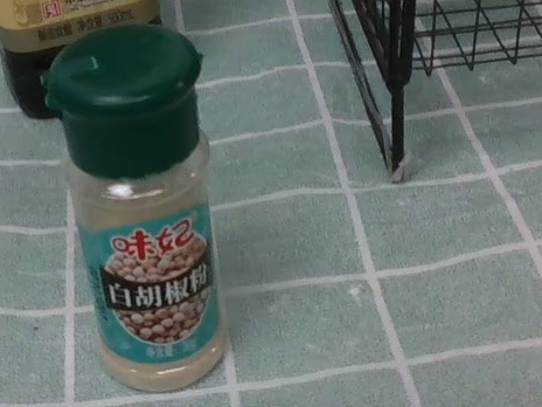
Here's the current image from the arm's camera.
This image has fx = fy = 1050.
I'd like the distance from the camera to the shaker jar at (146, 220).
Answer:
10.5 inches or so.
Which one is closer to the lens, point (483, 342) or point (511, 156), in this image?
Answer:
Point (483, 342) sits closer.
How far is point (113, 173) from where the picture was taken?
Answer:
Close to 10.1 inches.
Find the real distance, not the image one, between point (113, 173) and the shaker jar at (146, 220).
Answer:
~0.7 inches
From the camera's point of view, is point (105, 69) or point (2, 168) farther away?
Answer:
Point (2, 168) is further.
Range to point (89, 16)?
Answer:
I'd say 15.5 inches.
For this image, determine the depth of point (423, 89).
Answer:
I'd estimate 16.4 inches.
